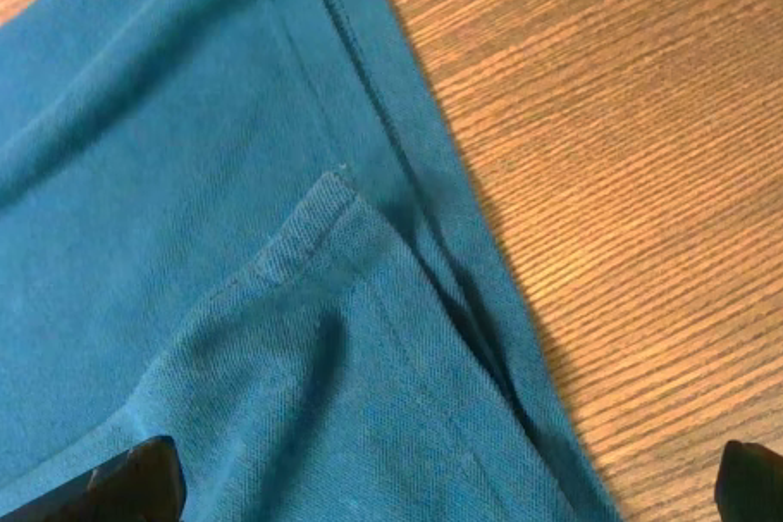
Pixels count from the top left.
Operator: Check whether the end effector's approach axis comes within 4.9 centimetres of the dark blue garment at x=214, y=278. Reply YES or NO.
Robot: NO
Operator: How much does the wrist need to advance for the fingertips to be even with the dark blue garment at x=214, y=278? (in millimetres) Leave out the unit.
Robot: 106
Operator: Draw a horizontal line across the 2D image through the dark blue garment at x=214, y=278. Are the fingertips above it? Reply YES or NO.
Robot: NO
